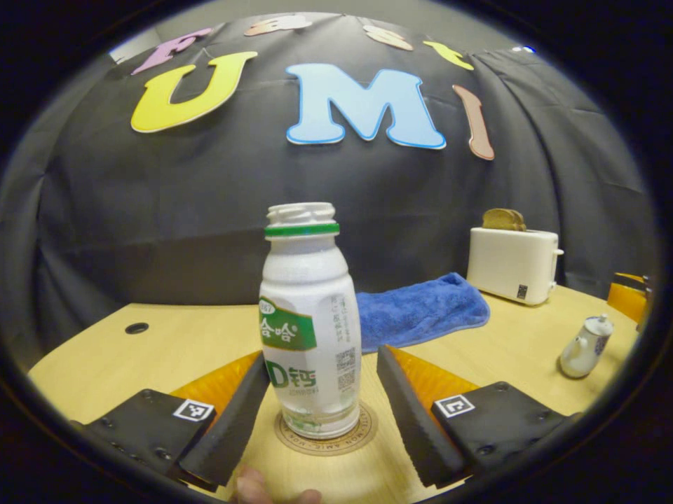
Looking at the spot at (162,372) and the spot at (503,252), the one further back is the spot at (503,252).
The z-distance from the camera to the spot at (264,241) is 43.6 cm.
A straight line from the spot at (264,241) to the spot at (315,381) would be 37.5 cm long.
The distance separating the spot at (503,252) and the spot at (266,96) is roughly 65.1 cm.
Of the spot at (315,381) and the spot at (266,96), the one farther from the camera is the spot at (266,96).
The distance between the lens and the spot at (411,192) is 46.0 cm.
The camera's distance to the spot at (310,116) comes out to 40.2 cm.
